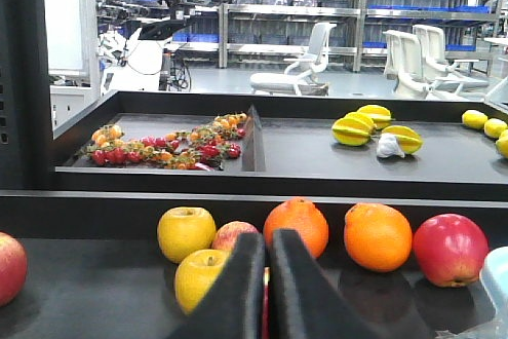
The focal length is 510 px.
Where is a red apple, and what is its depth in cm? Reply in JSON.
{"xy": [451, 246], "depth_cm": 64.4}
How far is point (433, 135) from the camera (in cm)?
143.2
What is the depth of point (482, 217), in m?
0.782
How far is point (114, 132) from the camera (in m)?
1.220
